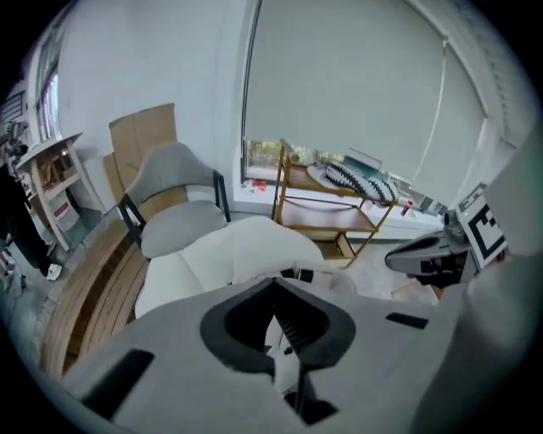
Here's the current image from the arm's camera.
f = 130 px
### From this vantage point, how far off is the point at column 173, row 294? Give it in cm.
38 cm

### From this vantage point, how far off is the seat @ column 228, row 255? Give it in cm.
54 cm

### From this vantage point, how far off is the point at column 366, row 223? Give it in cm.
73 cm

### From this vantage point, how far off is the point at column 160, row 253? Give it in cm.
43 cm

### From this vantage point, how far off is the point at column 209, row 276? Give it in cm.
51 cm

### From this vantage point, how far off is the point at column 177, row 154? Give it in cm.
61 cm

